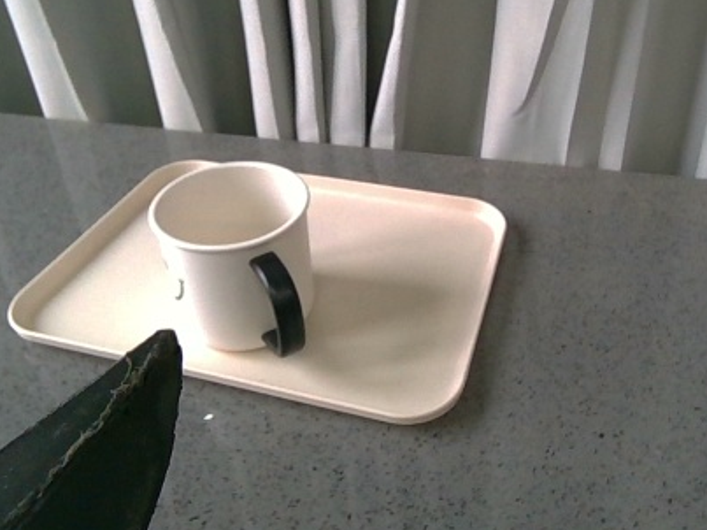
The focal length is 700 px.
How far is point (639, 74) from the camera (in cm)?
57.0
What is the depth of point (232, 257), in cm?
38.2
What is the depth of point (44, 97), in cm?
71.6
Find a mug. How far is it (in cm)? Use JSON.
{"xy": [228, 223], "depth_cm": 46.7}
